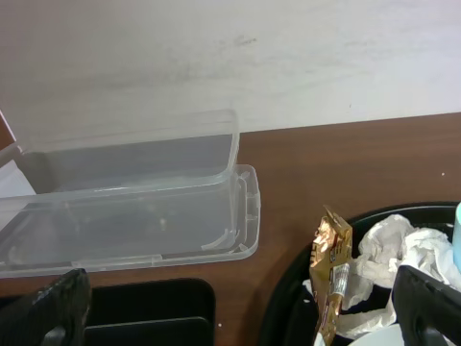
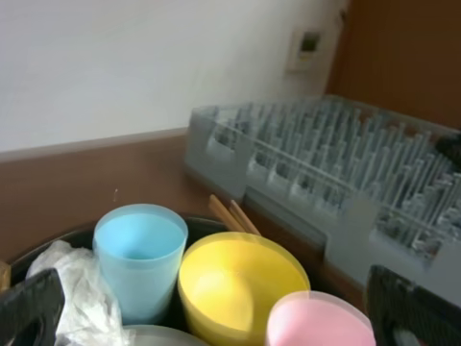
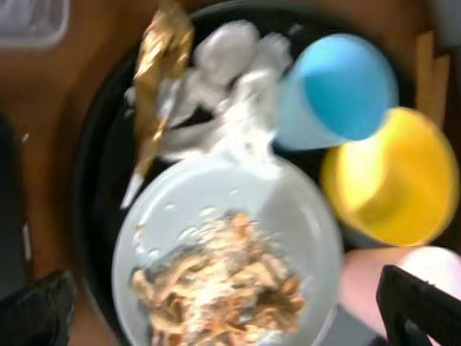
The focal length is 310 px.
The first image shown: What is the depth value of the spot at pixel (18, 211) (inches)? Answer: Approx. 12.8 inches
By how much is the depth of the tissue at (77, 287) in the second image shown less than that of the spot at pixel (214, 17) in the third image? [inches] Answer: 1.5 inches
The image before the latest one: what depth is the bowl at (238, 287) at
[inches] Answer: Approx. 12.8 inches
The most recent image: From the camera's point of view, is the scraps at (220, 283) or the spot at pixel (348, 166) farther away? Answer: The spot at pixel (348, 166)
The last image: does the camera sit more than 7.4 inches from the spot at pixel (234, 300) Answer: Yes
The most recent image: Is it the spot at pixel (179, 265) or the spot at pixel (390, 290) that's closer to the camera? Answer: The spot at pixel (390, 290)
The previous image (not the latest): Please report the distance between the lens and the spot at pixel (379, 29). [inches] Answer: Approx. 37.2 inches
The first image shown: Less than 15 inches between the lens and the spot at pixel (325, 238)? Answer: Yes
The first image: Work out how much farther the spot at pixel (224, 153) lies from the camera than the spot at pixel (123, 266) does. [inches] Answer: Approx. 4.8 inches
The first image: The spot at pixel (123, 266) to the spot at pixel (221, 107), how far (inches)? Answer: Approx. 14.4 inches
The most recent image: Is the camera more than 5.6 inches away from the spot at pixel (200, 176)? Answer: Yes
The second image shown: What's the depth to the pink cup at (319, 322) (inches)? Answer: Approx. 8.9 inches
